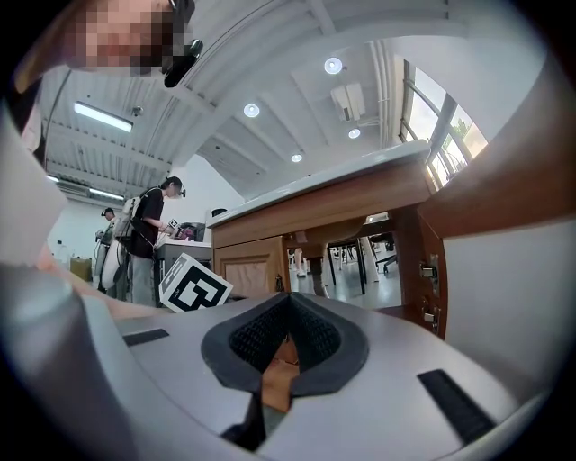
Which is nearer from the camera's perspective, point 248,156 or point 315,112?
point 315,112

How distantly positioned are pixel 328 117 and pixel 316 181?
6858 millimetres

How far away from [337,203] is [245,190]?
32.675ft

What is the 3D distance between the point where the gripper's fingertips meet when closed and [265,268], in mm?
207

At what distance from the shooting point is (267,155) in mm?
7458

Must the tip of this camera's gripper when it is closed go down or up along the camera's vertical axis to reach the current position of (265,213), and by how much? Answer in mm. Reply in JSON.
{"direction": "up", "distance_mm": 83}

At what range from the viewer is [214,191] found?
13.189ft

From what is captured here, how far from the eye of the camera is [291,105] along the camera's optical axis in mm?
4521

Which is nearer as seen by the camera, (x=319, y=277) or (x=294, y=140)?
(x=319, y=277)

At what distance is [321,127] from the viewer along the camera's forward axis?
18.002 feet

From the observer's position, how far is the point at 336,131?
566.7 cm

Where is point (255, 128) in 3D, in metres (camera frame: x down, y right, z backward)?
(-4.610, -1.574, -5.495)

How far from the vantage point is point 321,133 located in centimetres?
605.9

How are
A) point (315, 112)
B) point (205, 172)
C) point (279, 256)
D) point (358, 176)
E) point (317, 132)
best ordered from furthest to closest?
point (317, 132) > point (315, 112) > point (205, 172) > point (279, 256) > point (358, 176)

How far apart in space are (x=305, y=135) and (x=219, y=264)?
7.589 metres

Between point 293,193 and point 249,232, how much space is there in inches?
6.00

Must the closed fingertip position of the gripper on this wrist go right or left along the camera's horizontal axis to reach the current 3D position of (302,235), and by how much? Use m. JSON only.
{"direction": "right", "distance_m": 0.043}

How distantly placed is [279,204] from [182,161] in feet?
10.707

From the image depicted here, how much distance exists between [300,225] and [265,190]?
914.4cm

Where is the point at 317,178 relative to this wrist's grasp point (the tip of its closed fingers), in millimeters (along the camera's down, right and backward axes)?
(-143, 61, -140)

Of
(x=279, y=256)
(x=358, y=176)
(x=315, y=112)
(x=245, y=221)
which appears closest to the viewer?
(x=358, y=176)

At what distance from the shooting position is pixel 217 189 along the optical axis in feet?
13.580

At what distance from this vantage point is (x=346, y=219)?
0.746 ft

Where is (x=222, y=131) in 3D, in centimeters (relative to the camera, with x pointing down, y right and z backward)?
(-437.1, -304.6, -519.2)

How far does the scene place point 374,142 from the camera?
5379mm

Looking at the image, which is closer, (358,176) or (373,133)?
(358,176)

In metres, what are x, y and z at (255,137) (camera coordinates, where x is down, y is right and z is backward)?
(-4.482, -1.685, -6.036)
